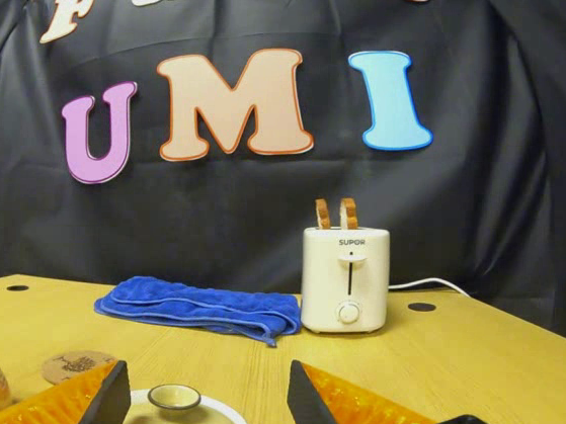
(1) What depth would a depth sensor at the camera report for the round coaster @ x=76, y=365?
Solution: 26.8 cm
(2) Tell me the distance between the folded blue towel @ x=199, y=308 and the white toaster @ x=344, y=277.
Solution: 23.6 cm
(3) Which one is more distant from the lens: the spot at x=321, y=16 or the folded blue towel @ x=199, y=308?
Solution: the spot at x=321, y=16
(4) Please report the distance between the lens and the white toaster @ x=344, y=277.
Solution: 45.0 cm
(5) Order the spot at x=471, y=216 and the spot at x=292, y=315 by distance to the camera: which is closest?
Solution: the spot at x=292, y=315
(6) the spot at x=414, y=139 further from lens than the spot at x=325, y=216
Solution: yes
